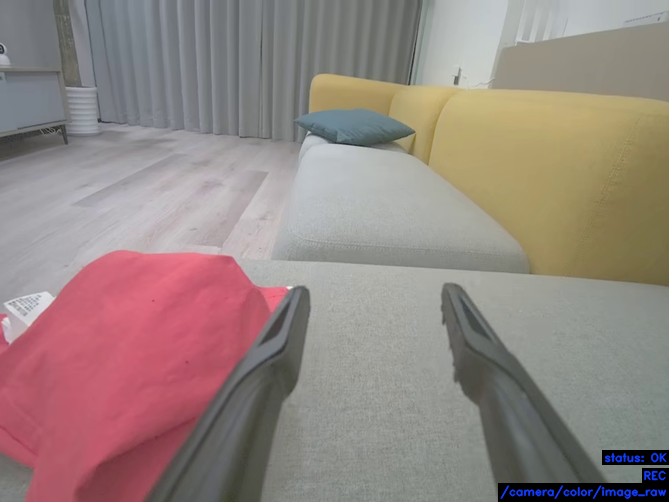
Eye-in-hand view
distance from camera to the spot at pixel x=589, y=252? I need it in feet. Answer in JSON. {"estimate_ft": 2.1}
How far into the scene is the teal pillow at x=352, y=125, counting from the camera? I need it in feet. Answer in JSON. {"estimate_ft": 5.7}
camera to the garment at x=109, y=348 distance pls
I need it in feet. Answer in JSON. {"estimate_ft": 0.7}
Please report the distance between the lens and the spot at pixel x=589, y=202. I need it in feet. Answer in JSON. {"estimate_ft": 2.0}
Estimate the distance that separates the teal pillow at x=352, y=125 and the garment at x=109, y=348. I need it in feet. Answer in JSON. {"estimate_ft": 5.5}
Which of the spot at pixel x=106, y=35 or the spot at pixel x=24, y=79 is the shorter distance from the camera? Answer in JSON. {"estimate": "spot at pixel x=24, y=79"}
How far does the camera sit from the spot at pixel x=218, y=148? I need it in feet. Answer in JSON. {"estimate_ft": 10.0}
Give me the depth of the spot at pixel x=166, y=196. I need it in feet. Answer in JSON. {"estimate_ft": 6.0}
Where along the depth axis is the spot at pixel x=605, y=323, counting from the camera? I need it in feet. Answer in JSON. {"estimate_ft": 1.3}
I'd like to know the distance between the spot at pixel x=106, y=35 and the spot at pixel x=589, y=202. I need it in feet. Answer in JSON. {"estimate_ft": 13.8}
